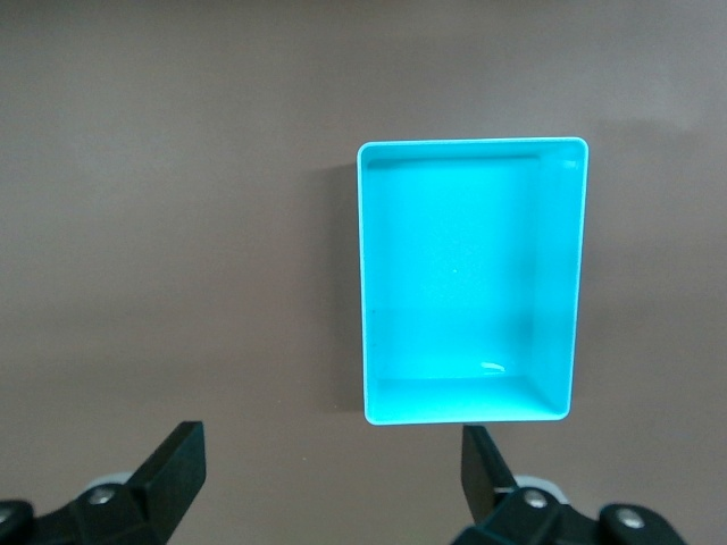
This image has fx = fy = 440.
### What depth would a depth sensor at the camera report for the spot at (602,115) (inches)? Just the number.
21.3

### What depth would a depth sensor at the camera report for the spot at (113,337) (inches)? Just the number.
23.6

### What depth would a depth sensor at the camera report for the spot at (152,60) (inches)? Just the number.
21.0

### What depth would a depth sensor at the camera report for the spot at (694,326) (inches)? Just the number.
23.2

